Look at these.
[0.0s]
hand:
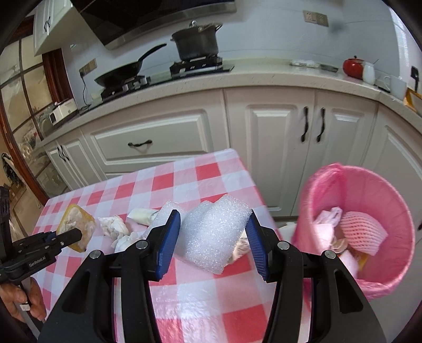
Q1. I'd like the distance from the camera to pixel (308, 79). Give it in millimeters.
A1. Estimated at 343 mm.

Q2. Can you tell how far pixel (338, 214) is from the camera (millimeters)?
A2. Somewhere near 267 mm.

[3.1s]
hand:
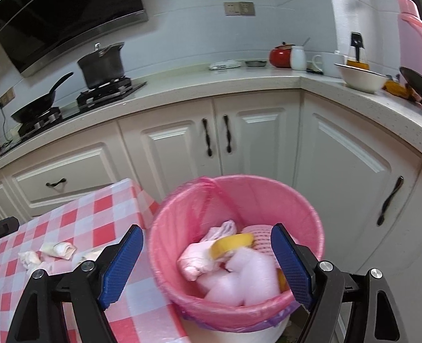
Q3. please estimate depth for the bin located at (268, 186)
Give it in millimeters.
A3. Close to 316 mm.

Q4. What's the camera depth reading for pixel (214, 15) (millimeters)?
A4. Somewhere near 802 mm.

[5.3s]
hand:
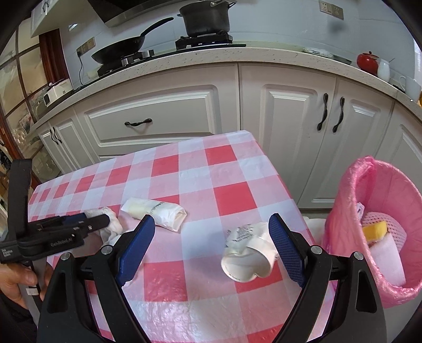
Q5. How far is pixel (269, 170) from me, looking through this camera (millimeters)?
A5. Around 283 mm.

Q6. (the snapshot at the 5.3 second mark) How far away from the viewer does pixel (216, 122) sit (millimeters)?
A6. Approximately 504 mm.

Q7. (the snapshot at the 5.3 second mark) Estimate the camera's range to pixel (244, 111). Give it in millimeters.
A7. Maybe 456 mm.

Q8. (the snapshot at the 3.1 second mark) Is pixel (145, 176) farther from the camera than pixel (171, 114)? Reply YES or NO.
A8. YES.

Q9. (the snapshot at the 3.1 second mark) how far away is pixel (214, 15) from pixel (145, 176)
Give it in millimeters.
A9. Estimated: 936 mm.

